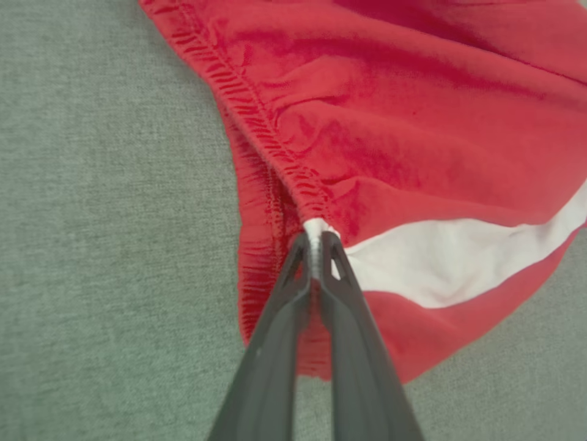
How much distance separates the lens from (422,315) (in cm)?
12.7

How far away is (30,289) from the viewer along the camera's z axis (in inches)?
4.14

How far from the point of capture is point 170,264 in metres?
0.118

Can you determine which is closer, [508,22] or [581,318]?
[508,22]

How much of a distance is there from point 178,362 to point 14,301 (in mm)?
60

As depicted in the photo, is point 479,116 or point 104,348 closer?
point 104,348

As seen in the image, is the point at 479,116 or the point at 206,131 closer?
the point at 206,131

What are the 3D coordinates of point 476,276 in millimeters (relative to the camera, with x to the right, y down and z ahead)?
(90, 27, 138)

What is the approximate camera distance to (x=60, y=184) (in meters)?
0.114

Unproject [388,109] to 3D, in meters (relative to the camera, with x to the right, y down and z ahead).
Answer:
(0.047, -0.055, 0.146)

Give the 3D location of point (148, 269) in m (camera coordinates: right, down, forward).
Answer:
(-0.055, 0.019, 0.115)

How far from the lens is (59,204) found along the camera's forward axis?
4.41 inches

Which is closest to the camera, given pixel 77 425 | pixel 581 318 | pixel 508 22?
pixel 77 425

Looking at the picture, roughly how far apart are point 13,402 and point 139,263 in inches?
2.44

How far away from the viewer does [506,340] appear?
0.157 meters

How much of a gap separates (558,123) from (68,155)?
24.6cm

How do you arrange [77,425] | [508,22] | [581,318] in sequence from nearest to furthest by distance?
[77,425]
[508,22]
[581,318]

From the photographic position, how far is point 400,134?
0.450 feet

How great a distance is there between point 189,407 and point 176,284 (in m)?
0.048

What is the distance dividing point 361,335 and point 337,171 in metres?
0.083

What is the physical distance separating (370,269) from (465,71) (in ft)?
0.362

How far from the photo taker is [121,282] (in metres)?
0.112

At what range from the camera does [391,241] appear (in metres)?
0.131
